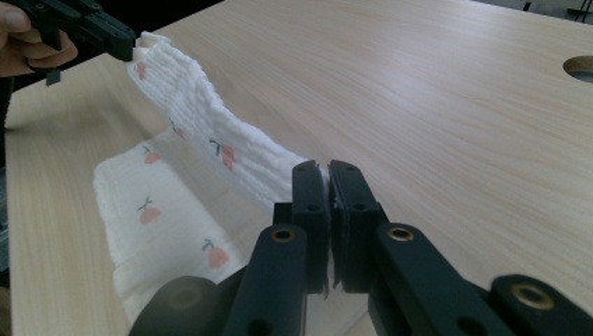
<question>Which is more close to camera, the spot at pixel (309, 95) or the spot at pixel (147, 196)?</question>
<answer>The spot at pixel (147, 196) is in front.</answer>
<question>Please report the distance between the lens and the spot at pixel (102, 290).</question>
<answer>About 9 in.</answer>
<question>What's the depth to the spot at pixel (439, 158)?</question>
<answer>Around 10 in.</answer>
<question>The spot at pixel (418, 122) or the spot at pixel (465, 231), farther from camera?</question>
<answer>The spot at pixel (418, 122) is the farther one.</answer>
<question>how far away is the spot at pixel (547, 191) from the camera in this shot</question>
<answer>Close to 8 in.</answer>
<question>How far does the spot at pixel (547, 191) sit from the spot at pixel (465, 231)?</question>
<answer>roughly 3 in</answer>
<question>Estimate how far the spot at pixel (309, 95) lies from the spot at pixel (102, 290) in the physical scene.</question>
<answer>About 10 in.</answer>
